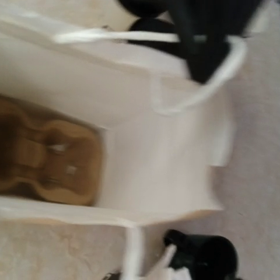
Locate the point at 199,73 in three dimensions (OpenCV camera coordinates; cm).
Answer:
(3.2, -3.6, 15.8)

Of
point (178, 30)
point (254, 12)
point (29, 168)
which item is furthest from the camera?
point (29, 168)

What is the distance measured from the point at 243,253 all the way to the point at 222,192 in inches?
5.11

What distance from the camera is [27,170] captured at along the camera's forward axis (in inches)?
13.71

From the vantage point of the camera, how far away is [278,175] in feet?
2.07

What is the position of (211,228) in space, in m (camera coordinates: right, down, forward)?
(0.129, 0.158, 0.518)

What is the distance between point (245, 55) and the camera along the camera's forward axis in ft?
2.19

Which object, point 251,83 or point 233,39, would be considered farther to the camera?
point 251,83

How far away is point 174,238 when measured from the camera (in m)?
0.41

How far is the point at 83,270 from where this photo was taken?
1.323ft

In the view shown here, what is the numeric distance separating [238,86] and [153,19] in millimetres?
303

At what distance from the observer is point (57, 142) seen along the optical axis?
1.252 feet

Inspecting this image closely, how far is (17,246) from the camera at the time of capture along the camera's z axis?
1.216ft

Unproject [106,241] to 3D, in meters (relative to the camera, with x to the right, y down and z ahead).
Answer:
(-0.050, 0.150, 0.428)

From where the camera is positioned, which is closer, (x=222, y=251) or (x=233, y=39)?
(x=233, y=39)

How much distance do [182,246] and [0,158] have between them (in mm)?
273

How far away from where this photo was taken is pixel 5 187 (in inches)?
12.70

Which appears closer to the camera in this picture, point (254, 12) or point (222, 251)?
point (254, 12)

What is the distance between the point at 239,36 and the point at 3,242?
0.37m

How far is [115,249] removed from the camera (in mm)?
431

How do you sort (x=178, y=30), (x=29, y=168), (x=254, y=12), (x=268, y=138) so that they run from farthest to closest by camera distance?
(x=268, y=138) > (x=29, y=168) > (x=178, y=30) > (x=254, y=12)

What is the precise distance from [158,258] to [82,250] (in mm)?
128

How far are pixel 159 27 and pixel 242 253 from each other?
435 millimetres
